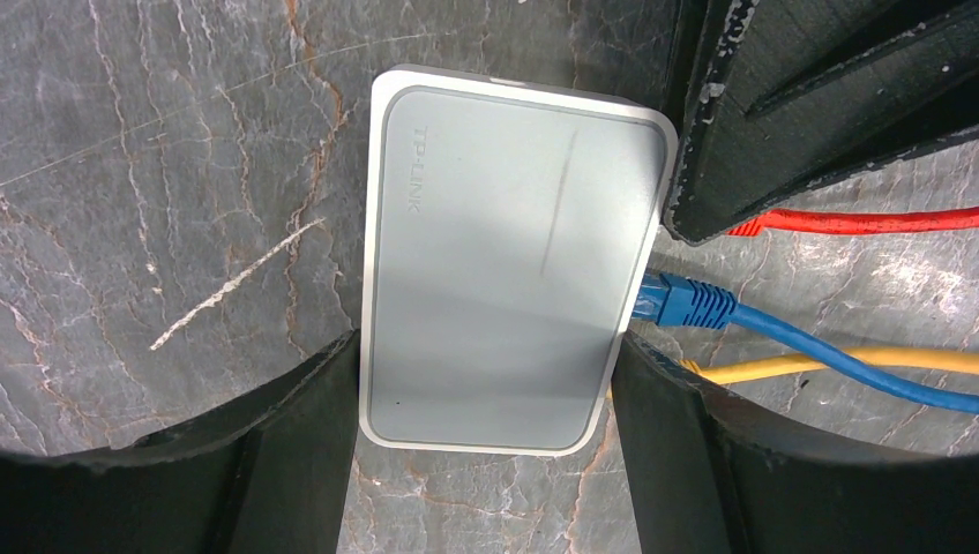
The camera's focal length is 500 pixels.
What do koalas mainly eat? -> Koalas mainly eat eucalyptus leaves.
What's the grasp width for the white switch located at [509, 266]? Measure in millimeters. Reply in plain English. -> It measures about 69 millimetres.
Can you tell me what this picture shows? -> A gripper is at a flat silver TP-Link device on a grey marbled surface, with red, blue and yellow cables to the right and a black ribbed part at the top right.
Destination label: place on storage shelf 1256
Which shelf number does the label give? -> Shelf 1256
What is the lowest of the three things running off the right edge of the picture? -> It is a blue network cable.
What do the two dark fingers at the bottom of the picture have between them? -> They have a flat silver and white TP-Link box between them.
